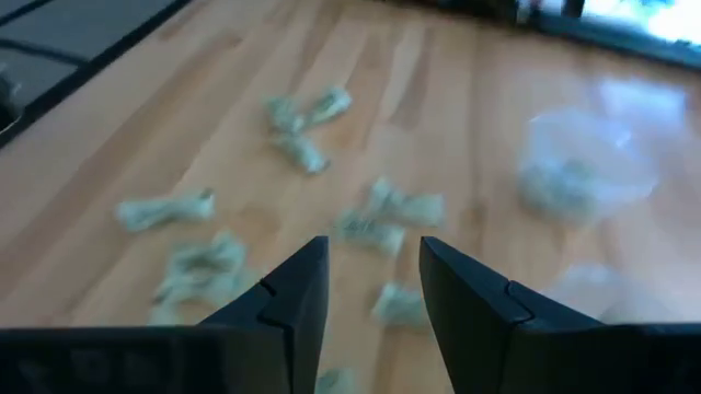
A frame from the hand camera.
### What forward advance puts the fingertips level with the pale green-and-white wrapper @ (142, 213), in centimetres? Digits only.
12.9

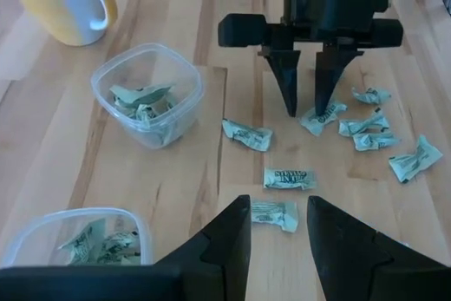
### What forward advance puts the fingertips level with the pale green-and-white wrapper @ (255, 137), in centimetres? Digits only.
18.4

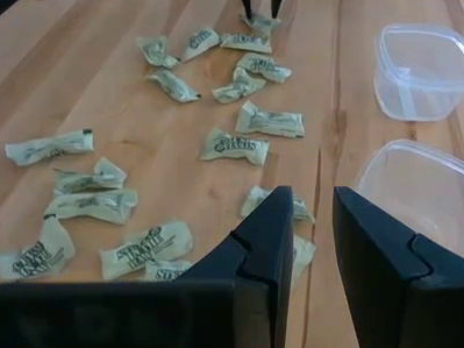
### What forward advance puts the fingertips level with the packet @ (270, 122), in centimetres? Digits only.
22.0

